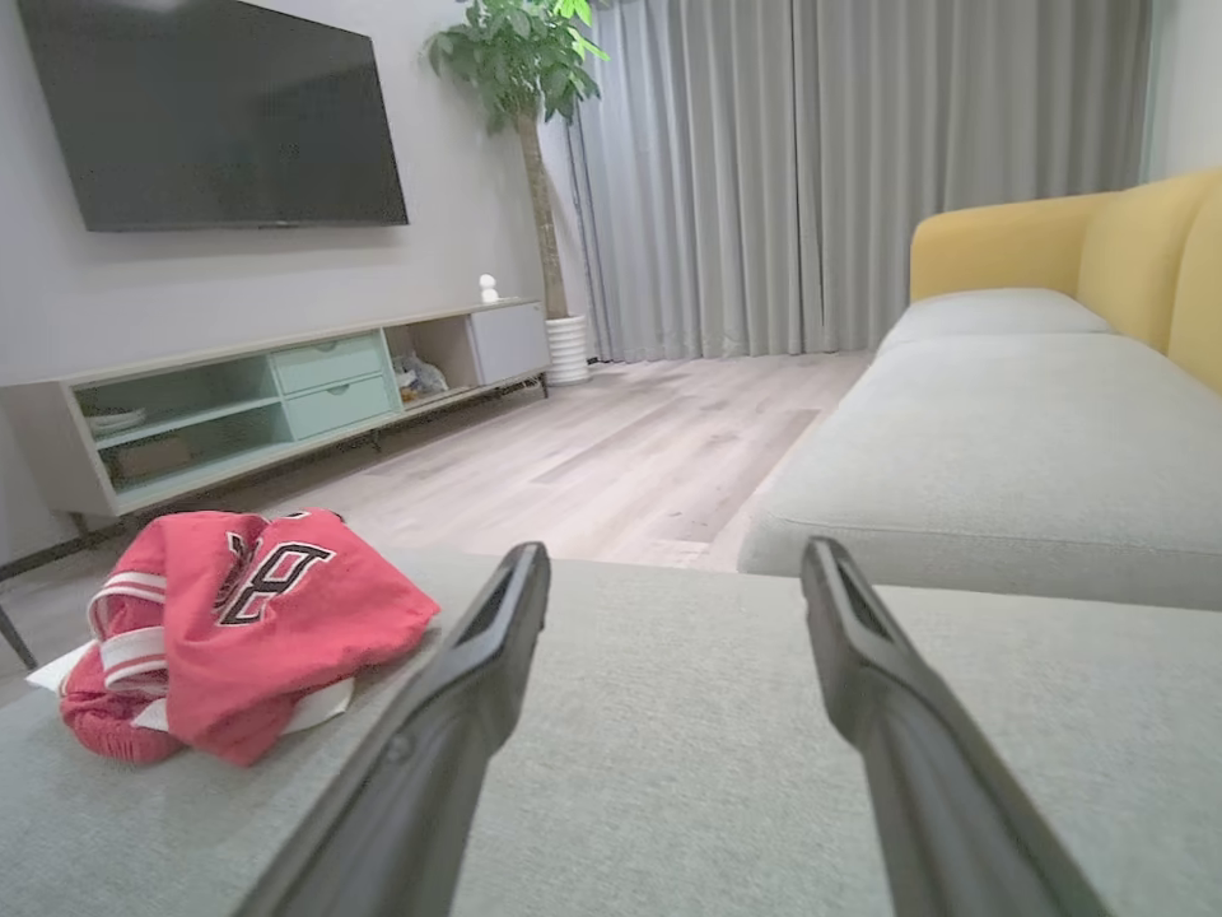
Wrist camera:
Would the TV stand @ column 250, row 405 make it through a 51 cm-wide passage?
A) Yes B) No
A
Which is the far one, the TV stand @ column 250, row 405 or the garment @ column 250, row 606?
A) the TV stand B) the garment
A
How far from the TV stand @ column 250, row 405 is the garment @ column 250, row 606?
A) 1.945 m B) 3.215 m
A
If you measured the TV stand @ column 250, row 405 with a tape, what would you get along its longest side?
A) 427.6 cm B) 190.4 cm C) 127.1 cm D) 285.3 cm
B
